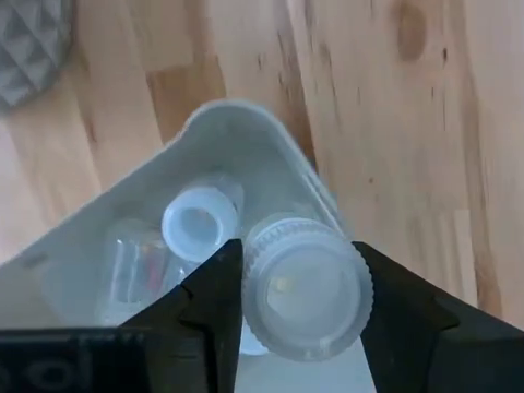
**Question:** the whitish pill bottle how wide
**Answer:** around 0.032m

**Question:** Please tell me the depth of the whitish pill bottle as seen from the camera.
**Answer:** around 0.086m

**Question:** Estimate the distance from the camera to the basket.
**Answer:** around 0.215m

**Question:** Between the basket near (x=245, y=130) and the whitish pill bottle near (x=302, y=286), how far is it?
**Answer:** around 0.146m

